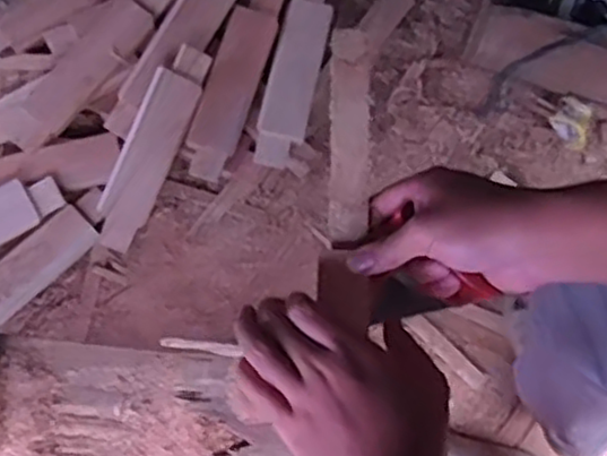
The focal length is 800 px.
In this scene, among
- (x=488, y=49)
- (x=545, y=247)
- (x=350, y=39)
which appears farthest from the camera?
(x=488, y=49)

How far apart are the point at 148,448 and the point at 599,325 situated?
41.0 cm

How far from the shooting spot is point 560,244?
1.564ft

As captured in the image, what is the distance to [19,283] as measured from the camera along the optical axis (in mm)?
1289

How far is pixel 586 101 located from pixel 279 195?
537 mm

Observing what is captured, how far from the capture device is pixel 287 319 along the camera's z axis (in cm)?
52.7

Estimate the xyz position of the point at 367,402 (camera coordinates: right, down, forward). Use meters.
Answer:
(0.040, 0.107, 0.486)

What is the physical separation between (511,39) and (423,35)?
22.6cm

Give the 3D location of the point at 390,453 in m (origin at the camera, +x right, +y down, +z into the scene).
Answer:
(0.051, 0.132, 0.461)

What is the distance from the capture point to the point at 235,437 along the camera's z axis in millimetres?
579

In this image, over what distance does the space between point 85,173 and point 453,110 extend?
2.055ft

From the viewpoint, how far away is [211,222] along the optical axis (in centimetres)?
133.3

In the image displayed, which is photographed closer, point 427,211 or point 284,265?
point 427,211

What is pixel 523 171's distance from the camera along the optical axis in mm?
1347

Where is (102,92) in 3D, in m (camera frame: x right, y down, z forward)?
(-0.330, -0.222, 1.321)

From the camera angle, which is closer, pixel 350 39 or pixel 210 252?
pixel 350 39

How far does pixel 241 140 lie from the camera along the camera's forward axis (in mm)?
1324

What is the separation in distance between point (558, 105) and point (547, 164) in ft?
0.327

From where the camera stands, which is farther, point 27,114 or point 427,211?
point 27,114

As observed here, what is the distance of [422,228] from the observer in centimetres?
51.6

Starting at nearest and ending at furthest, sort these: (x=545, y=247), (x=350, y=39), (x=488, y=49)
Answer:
(x=545, y=247)
(x=350, y=39)
(x=488, y=49)

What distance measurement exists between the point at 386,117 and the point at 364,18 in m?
0.188

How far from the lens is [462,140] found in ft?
4.440
